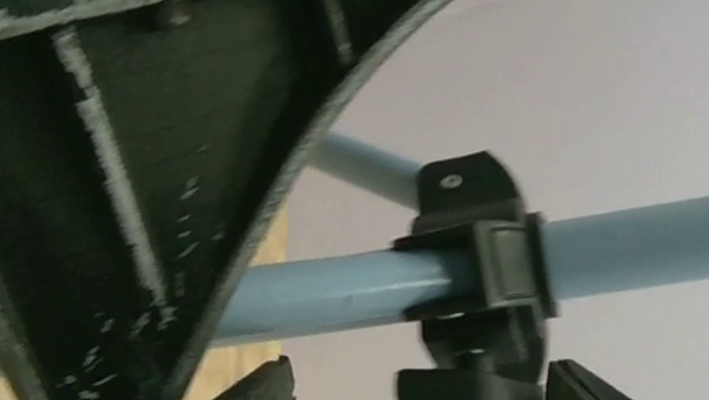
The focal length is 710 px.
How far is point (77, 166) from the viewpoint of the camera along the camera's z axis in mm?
103

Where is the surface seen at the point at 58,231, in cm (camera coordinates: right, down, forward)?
(-4.1, 0.4, 10.5)

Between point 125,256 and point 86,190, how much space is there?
0.011 m

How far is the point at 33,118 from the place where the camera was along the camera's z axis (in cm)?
9.9

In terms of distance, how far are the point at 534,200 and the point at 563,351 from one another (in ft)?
0.483

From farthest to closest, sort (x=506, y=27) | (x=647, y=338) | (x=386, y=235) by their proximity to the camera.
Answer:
(x=506, y=27), (x=386, y=235), (x=647, y=338)

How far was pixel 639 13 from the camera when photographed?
28.28 inches

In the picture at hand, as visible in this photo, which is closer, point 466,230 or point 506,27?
point 466,230

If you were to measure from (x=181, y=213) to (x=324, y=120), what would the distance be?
0.026 meters

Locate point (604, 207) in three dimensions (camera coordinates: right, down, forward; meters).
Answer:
(0.231, 0.007, 0.636)

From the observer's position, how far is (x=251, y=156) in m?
0.113

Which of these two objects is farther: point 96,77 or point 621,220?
point 621,220

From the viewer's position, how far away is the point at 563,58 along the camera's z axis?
0.725m

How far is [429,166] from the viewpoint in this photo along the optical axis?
7.39 inches

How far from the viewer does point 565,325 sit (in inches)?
23.63

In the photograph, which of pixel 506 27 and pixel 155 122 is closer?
pixel 155 122

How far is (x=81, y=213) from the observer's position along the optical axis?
10.5cm

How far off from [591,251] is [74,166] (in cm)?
10.9

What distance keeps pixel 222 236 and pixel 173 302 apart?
1.3 centimetres

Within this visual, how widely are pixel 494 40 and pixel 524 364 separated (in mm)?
655

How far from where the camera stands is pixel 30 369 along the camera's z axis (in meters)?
0.108

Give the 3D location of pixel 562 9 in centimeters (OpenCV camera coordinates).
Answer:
(22.6, -20.8, 75.3)

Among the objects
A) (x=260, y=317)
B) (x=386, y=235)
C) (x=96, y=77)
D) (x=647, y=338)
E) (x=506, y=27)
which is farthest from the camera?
(x=506, y=27)
